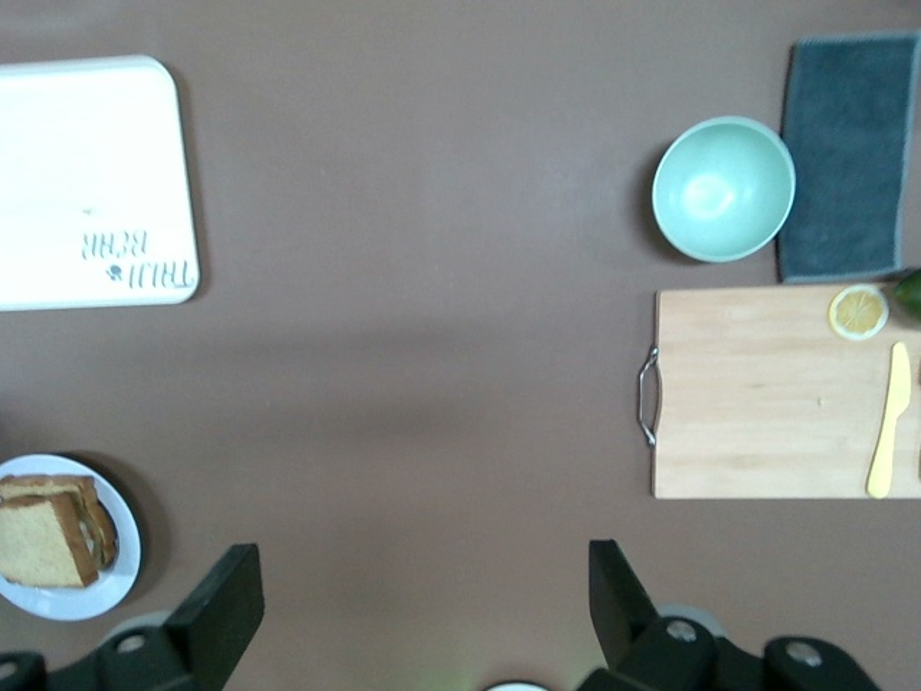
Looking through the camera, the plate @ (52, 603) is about 71 centimeters away.
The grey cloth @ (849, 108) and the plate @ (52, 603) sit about 109 centimeters from each other.
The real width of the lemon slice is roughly 6 centimeters.
